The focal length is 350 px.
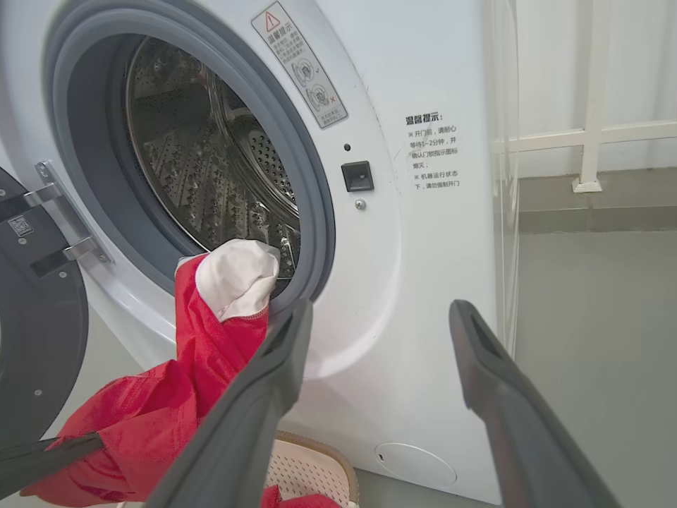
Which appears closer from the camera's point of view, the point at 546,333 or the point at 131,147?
the point at 131,147

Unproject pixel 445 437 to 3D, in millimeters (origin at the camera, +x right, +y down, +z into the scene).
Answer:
(115, 197, 356)

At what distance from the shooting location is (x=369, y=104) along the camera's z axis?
219 mm

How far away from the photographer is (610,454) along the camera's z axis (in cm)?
42.1

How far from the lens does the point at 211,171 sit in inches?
25.79

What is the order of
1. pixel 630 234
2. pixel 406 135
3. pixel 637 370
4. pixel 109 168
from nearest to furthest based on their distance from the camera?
pixel 406 135 → pixel 109 168 → pixel 637 370 → pixel 630 234

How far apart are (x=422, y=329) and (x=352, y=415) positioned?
0.19 meters

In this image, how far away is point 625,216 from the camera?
0.76 meters

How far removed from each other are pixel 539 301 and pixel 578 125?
19.10 inches

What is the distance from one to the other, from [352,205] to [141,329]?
0.41m

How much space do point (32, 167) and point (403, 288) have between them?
0.46 m

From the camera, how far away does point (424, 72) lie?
18.0cm

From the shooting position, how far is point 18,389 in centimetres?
40.9

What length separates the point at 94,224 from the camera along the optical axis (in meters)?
0.45

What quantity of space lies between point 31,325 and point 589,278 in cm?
94.7

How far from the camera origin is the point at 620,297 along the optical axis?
24.82 inches

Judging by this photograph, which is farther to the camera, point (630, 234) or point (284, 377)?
point (630, 234)

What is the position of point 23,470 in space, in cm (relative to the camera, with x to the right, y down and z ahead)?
(-20.5, 14.0, 22.7)

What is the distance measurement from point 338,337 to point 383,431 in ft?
0.45

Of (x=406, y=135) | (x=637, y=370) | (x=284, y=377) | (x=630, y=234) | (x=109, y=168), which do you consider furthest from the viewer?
(x=630, y=234)

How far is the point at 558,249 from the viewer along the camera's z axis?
2.633 ft

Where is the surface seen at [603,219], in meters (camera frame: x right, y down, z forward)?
(0.663, -0.085, 0.790)
